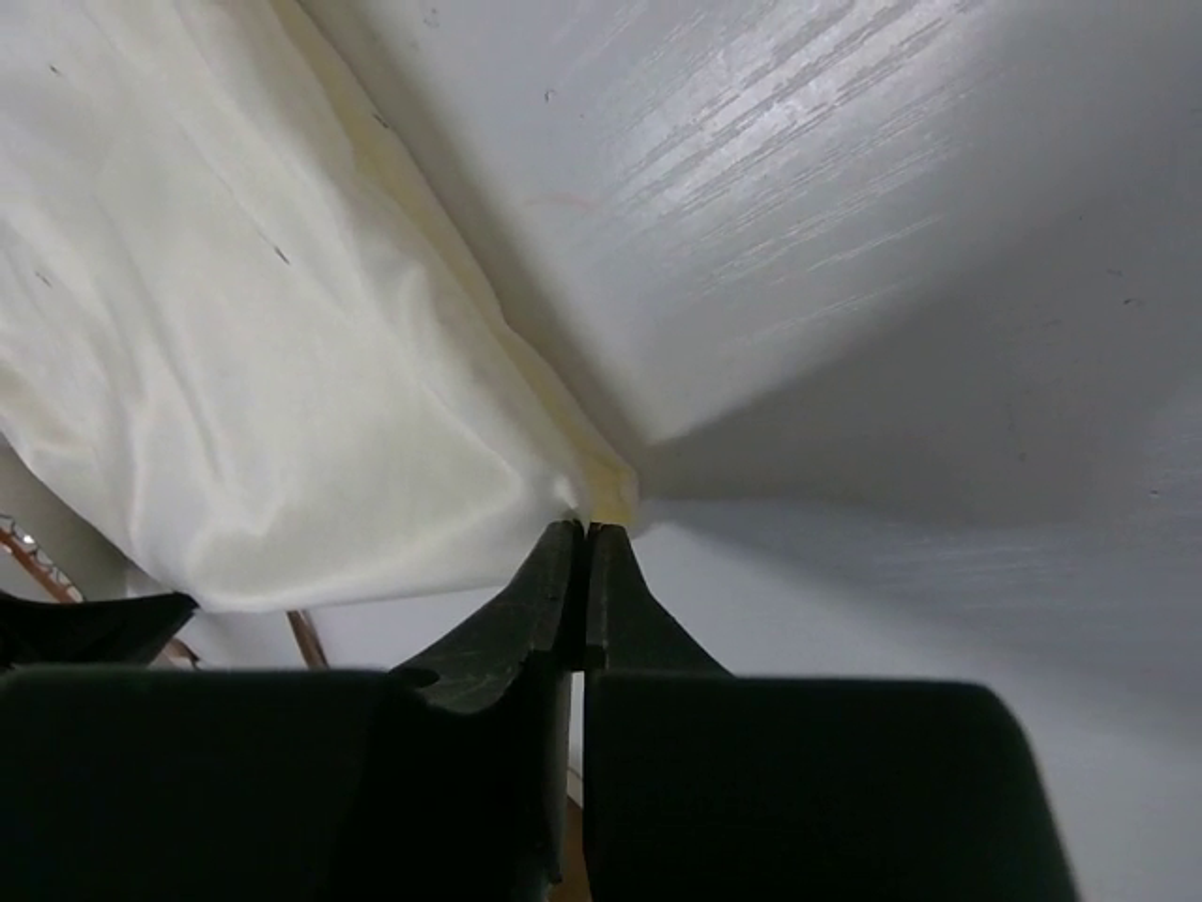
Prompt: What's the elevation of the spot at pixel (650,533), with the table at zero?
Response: 0.0 centimetres.

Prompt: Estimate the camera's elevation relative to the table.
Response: 9.3 centimetres.

